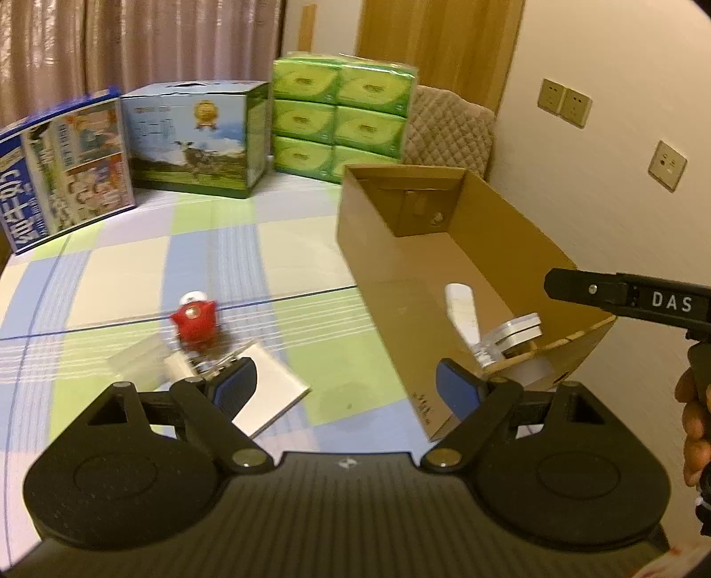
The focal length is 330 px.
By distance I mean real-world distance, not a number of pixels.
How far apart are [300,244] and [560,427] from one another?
0.465 meters

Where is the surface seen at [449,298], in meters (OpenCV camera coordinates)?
(0.138, 0.022, 0.434)

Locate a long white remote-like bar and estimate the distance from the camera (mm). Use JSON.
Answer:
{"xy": [461, 307], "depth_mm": 418}

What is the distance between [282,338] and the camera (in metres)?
0.373

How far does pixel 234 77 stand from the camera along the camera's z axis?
1202 millimetres

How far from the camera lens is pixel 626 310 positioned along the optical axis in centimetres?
12.0

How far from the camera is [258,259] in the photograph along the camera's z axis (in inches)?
18.34

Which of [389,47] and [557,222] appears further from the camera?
[557,222]

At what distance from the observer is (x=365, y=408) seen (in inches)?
12.53

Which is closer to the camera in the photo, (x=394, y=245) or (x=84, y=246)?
(x=394, y=245)

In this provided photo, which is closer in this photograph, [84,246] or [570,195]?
[84,246]

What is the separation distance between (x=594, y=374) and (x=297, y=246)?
0.846m

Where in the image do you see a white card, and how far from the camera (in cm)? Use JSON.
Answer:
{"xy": [267, 391], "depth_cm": 31.8}

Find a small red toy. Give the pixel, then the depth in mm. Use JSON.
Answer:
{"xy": [194, 319], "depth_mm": 300}

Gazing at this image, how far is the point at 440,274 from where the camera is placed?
489mm

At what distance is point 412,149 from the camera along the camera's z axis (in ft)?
2.585

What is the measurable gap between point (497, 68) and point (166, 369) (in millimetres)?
1058

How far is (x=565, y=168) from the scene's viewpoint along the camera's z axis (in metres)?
0.711

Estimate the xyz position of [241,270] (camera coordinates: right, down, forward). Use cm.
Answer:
(-14.7, -1.5, 44.5)

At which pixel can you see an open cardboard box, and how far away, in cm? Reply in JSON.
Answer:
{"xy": [525, 231], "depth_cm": 39.9}

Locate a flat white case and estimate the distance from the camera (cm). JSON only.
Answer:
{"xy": [518, 329], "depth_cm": 33.7}

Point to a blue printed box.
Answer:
(62,165)

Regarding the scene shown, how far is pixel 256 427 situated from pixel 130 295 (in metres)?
0.257
